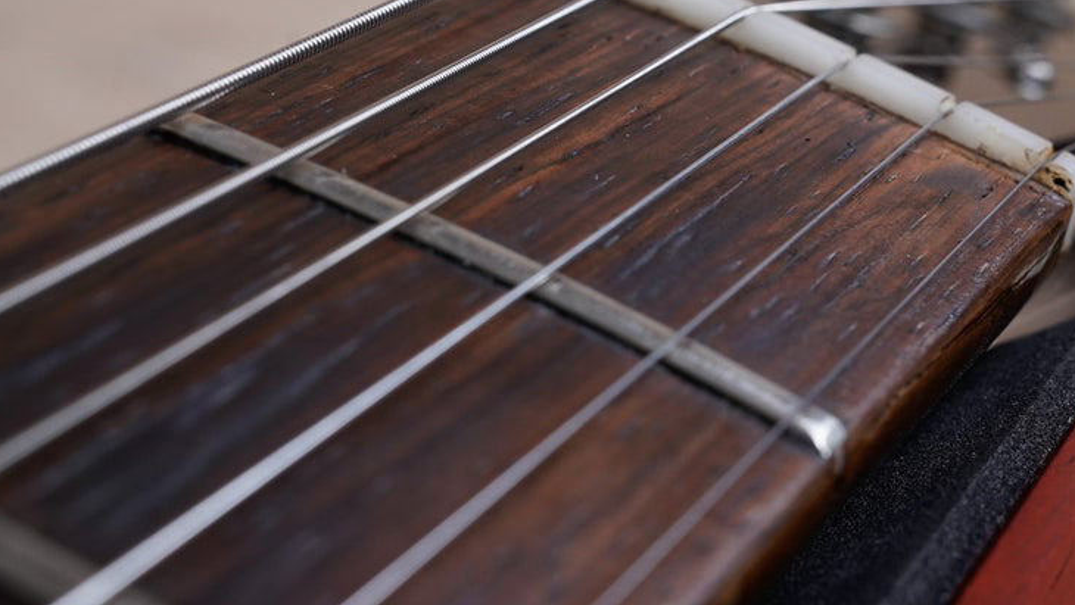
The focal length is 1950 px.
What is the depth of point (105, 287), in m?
0.11
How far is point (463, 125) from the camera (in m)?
0.13
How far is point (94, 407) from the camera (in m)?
0.10
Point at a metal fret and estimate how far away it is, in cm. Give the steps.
Pixel: (524, 267)
Endpoints: (171, 119), (846, 434)
Span in pixels = √((846 - 171)² + (434 - 119)²) = 745 px
Physical span ≈ 4.4 cm
Distance from the camera = focal length × physical span / span in pixels = 1950 × 4.4 / 745 = 11.5 cm
